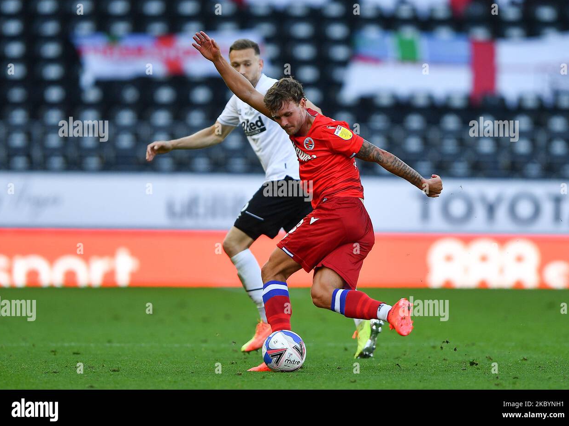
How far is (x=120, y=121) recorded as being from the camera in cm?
2763

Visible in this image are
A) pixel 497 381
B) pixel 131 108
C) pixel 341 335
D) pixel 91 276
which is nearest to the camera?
pixel 497 381

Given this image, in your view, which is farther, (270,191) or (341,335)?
(341,335)

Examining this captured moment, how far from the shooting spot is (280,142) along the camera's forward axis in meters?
12.4

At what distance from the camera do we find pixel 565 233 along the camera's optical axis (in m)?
24.6

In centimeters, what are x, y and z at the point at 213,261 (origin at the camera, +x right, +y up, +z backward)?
(-102, -69, -2321)

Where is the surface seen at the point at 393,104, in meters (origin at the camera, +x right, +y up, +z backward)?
(2.01, 2.01, -29.68)

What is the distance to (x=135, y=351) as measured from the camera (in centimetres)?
1187

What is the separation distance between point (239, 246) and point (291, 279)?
10.7 meters

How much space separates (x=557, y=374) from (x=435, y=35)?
70.2 feet

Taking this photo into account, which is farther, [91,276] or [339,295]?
[91,276]

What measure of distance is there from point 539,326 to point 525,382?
265 inches

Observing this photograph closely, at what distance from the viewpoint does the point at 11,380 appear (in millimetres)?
8973

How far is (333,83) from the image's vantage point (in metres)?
29.9

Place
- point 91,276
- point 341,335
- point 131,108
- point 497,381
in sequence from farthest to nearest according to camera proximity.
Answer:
point 131,108 → point 91,276 → point 341,335 → point 497,381

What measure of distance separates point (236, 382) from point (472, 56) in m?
22.1

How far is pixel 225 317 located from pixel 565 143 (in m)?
12.5

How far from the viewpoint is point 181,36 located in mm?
29593

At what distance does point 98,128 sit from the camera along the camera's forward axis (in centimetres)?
2718

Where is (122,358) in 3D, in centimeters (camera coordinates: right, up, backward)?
(-111, -100, -1101)

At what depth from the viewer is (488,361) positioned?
10756mm

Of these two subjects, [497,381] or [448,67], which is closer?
[497,381]

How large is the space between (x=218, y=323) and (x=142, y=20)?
48.4 ft
